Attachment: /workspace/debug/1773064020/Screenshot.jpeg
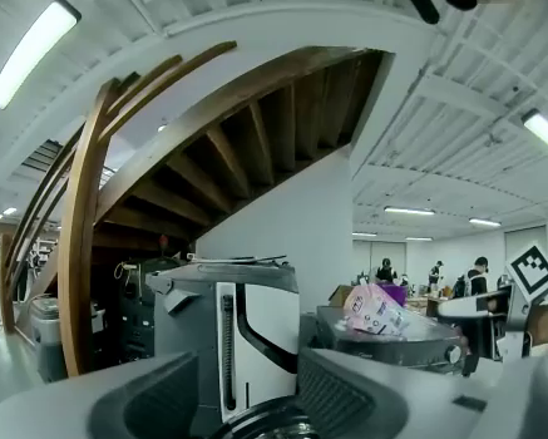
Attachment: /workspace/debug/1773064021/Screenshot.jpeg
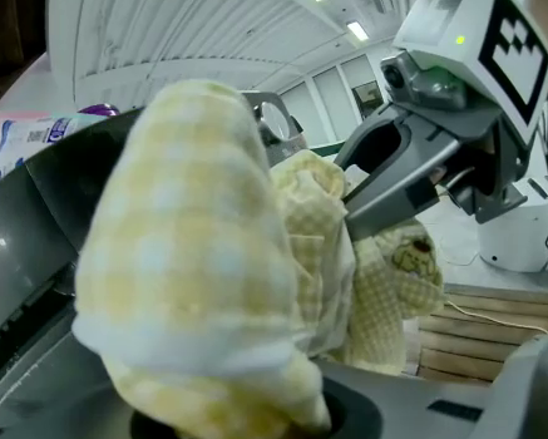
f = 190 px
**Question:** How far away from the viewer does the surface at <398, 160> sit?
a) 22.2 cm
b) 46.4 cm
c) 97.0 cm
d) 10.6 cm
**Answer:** d

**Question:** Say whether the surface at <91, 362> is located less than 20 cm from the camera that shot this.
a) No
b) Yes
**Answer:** b

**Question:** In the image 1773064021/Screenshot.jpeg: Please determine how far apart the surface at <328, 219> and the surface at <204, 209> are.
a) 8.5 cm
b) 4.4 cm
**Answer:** a

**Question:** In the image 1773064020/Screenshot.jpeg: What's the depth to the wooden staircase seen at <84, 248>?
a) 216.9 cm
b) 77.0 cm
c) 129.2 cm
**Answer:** b

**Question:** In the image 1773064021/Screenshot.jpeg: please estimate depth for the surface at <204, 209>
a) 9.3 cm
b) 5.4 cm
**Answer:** b

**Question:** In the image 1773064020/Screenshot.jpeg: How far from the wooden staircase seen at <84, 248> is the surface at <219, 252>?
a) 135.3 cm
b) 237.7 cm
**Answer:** a

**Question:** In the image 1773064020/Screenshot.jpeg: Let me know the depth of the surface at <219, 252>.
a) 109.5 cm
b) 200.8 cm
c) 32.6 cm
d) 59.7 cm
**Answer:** b

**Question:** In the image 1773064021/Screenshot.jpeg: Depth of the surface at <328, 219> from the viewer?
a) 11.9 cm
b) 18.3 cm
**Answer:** a

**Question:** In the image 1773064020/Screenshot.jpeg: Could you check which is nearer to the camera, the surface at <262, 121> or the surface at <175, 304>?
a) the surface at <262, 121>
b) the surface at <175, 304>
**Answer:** b

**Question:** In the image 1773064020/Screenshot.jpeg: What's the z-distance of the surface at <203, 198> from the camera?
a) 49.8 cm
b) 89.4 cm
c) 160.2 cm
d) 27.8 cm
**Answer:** c

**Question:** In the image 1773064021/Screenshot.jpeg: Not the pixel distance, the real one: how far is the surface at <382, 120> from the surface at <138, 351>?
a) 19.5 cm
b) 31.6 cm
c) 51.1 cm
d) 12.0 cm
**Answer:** a

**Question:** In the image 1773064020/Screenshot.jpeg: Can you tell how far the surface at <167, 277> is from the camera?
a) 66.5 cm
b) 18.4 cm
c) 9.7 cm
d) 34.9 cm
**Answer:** a

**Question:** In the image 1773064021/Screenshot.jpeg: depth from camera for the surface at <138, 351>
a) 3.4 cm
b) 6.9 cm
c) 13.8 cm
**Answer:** a

